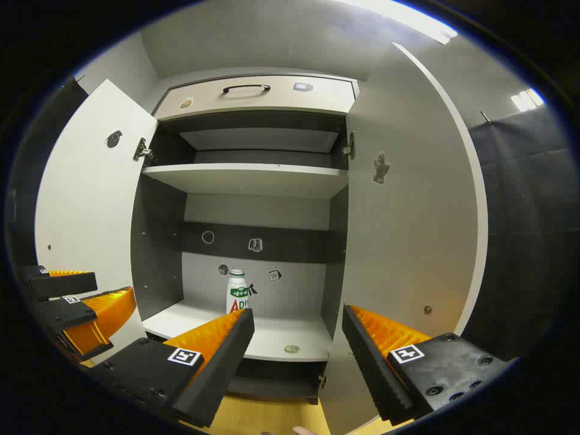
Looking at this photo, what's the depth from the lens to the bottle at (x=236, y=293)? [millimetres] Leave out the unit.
433
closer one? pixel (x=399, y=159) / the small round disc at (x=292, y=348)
pixel (x=399, y=159)
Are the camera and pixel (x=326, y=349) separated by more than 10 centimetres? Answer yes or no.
yes
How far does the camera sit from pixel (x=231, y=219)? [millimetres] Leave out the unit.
590
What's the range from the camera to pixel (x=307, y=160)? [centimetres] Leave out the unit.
63.2
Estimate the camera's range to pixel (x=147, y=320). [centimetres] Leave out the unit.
34.3
